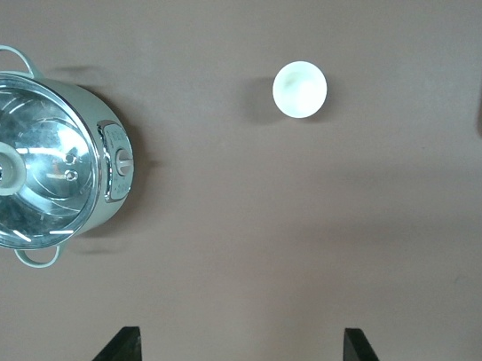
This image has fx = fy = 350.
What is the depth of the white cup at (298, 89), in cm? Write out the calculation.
Physical size ~ 7.8 cm
Edges: (272, 89), (326, 89)
Apparent size = 326 - 272 = 54 px
Depth = focal length * physical size / apparent size = 350 * 7.8 / 54 = 50.6 cm
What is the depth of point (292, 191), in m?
0.61
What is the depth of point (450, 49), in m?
0.55
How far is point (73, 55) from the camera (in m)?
0.56
